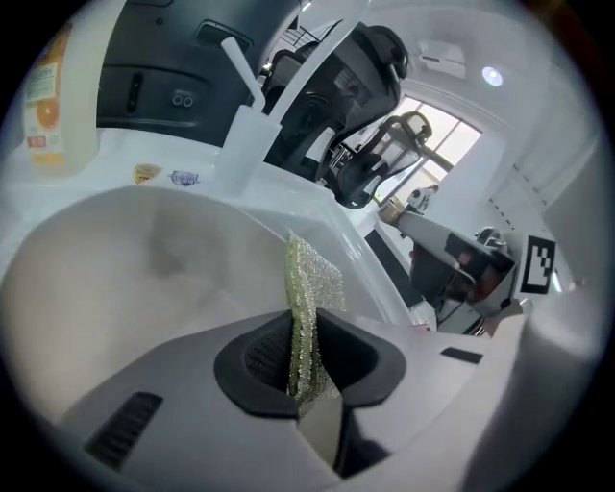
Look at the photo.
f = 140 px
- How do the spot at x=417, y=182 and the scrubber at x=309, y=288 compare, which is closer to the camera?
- The scrubber at x=309, y=288.
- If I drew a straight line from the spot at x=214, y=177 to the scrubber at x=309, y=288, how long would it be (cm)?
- 19.5 cm.
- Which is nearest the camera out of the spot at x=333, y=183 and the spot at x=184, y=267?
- The spot at x=184, y=267.
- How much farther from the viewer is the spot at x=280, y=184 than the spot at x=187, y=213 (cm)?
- 12.6 cm.
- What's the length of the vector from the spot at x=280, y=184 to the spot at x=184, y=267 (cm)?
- 21.9 cm.
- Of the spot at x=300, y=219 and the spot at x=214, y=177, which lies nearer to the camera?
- The spot at x=214, y=177.
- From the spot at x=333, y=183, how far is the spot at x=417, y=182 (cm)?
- 459.4 cm.
